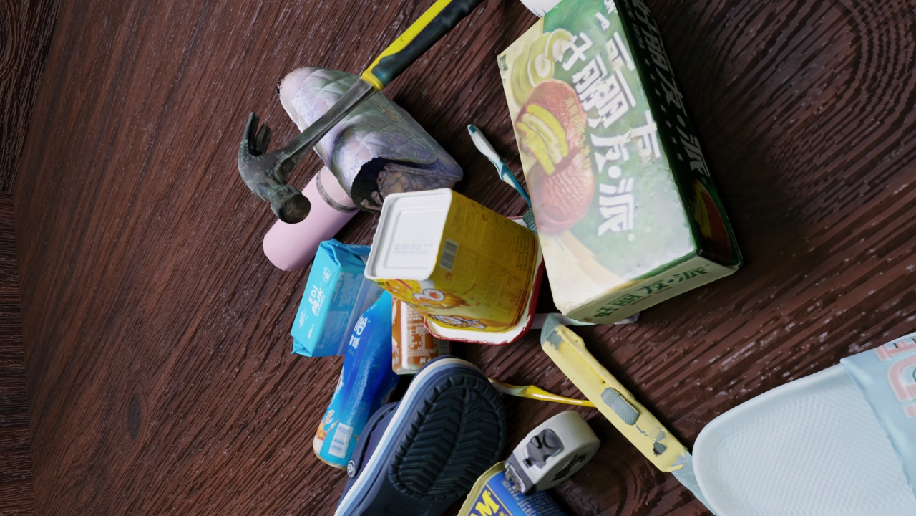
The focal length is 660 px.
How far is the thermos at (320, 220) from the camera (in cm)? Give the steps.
Edge pixels: (341, 187), (269, 261)
Actual size parallel to the image plane ≈ 12.7 cm
Size in pixels = √((341 - 269)² + (261 - 187)²) = 103 px
Depth = focal length · actual size / size in pixels = 660 · 12.7 / 103 = 81.4 cm
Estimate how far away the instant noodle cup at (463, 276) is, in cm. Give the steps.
Edge pixels: (365, 268), (542, 268)
Actual size parallel to the image plane ≈ 14.8 cm
Size in pixels = 542 - 365 = 177 px
Depth = focal length · actual size / size in pixels = 660 · 14.8 / 177 = 55.2 cm
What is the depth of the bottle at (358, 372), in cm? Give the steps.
Edge pixels: (392, 296), (330, 466)
Actual size parallel to the image plane ≈ 19.1 cm
Size in pixels = √((392 - 330)² + (466 - 296)²) = 181 px
Depth = focal length · actual size / size in pixels = 660 · 19.1 / 181 = 69.6 cm
